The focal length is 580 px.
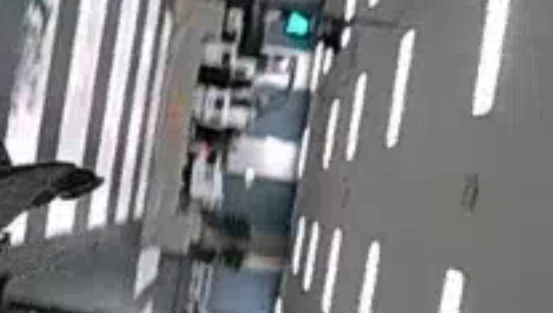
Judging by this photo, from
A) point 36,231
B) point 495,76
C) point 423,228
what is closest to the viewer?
point 36,231

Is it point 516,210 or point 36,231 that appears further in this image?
point 516,210

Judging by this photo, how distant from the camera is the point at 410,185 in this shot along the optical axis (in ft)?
18.20

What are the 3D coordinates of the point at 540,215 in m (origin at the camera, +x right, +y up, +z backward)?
(1.405, -0.325, -3.327)

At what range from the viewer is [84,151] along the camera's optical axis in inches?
133.45

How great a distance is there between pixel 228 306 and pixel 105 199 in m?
5.91

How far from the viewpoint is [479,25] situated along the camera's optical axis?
4.67 meters

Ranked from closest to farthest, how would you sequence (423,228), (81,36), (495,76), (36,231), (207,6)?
(36,231) < (81,36) < (495,76) < (423,228) < (207,6)

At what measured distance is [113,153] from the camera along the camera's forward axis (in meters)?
4.22

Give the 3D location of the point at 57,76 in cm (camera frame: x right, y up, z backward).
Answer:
(-109.7, 40.6, -281.0)

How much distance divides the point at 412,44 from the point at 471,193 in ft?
8.27

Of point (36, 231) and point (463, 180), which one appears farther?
point (463, 180)

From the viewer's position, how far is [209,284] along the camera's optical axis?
9.58 meters

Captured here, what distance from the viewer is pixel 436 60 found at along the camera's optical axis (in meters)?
5.46

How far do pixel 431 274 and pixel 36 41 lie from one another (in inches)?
134.89

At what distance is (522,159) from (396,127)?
8.504 feet

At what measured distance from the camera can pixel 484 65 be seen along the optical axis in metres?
4.36

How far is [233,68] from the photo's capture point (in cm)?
804.5

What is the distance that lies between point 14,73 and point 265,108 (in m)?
7.67

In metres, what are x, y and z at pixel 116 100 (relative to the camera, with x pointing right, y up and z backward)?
(-1.147, 0.403, -4.059)

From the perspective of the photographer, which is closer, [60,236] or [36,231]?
[36,231]

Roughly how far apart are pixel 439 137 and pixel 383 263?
1.47 m

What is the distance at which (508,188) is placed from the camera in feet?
12.27
